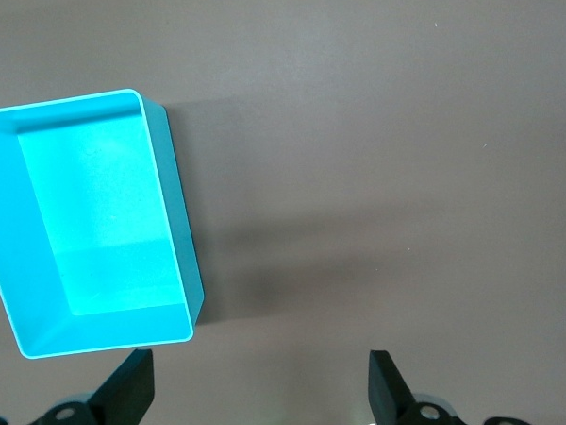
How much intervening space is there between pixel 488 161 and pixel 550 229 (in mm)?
144

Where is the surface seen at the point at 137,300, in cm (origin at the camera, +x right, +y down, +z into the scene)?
(-22.9, 13.9, 57.2)

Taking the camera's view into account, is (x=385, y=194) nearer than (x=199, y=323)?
Yes

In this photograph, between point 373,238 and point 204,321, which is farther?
point 204,321

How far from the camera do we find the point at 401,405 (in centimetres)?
11.1

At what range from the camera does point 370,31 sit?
484mm

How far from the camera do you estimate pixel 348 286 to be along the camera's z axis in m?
0.559

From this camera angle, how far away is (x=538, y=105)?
49.6 cm

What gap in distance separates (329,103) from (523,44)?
26.4cm

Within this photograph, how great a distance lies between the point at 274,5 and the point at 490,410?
71.1 cm

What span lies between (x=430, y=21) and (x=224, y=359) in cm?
58.0

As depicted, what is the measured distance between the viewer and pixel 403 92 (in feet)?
1.636

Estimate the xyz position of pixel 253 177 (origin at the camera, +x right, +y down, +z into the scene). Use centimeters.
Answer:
(-4.3, -5.1, 52.9)

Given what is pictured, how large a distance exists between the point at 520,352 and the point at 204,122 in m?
0.606

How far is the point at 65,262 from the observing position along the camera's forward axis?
1.843 ft

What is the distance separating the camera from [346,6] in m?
0.479

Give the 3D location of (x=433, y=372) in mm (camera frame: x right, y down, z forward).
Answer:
(246, 261, 586)

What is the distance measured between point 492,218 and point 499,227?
17mm

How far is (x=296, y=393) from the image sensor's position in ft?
1.974

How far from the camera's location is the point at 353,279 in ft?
1.826
